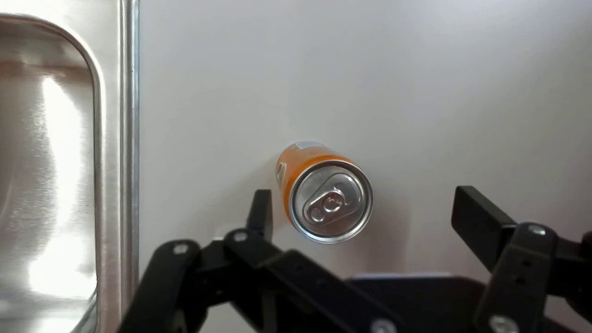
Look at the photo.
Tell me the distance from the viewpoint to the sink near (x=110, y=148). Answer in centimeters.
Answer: about 27.5cm
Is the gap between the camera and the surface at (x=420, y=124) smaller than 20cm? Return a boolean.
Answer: false
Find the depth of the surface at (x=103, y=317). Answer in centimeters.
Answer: about 28.9cm
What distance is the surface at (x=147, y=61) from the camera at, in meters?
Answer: about 0.273m
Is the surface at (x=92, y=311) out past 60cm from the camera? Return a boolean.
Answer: false
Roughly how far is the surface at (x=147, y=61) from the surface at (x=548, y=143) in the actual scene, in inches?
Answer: about 14.8in
